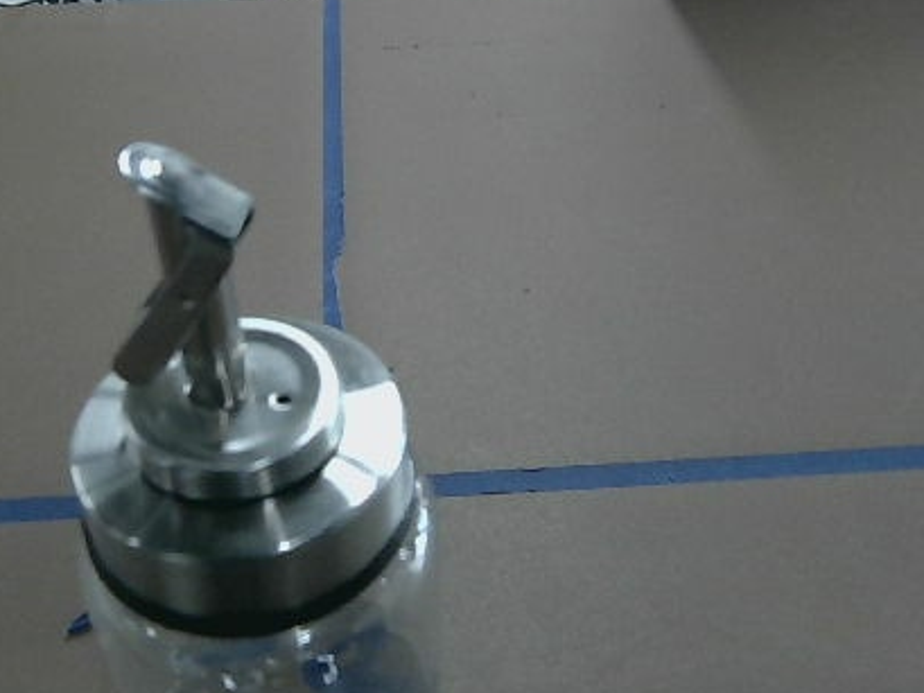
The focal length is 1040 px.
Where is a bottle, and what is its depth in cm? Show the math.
Pixel: (258, 569)
Edges: (77, 496), (422, 481)
Size in pixels = √((422 - 77)² + (496 - 481)²) = 345 px
Real size ≈ 5.2 cm
Depth = focal length · real size / size in pixels = 1040 · 5.2 / 345 = 15.7 cm
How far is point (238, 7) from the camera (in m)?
0.657
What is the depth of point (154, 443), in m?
0.147
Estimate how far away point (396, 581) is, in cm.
16.2
